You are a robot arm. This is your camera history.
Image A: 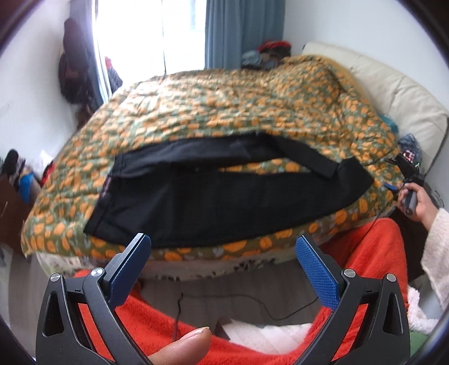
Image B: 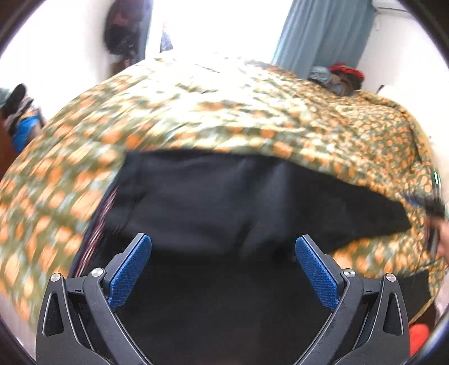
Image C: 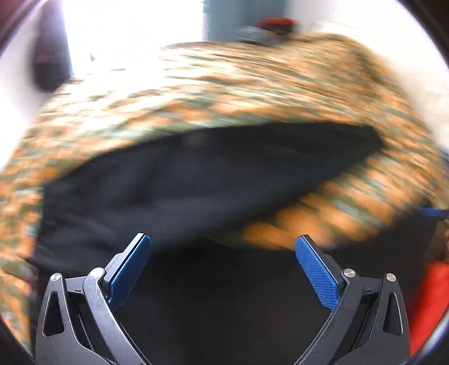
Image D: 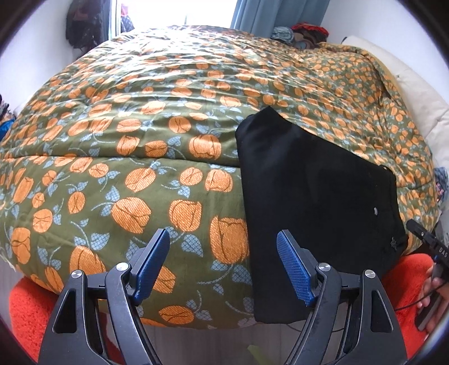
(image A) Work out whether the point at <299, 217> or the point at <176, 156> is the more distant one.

point at <176, 156>

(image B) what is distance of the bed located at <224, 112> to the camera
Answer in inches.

17.7

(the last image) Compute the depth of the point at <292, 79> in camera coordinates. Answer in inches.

22.6

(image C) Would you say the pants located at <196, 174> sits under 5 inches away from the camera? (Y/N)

N.

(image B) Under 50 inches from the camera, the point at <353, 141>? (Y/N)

Y.

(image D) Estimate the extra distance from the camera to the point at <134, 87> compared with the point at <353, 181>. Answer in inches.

4.8

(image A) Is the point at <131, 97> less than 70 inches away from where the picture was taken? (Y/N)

Y.

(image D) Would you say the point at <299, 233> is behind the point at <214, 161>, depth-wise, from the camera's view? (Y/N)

N.

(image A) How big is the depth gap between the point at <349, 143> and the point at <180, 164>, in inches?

6.9

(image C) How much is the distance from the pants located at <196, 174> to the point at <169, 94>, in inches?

11.7

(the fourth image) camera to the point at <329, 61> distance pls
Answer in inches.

30.1

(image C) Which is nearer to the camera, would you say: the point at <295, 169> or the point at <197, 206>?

point at <197, 206>

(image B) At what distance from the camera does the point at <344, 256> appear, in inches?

9.3

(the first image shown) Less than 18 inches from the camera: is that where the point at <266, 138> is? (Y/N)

N.

